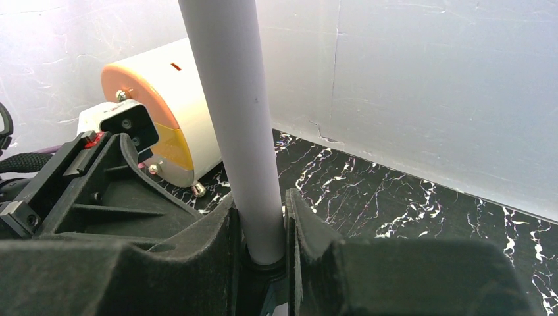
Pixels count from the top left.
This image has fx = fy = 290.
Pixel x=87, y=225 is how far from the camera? 15.5 cm.
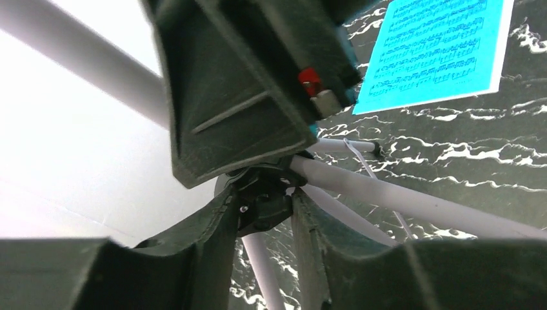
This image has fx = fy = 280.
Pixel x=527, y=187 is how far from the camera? 27.3 cm.
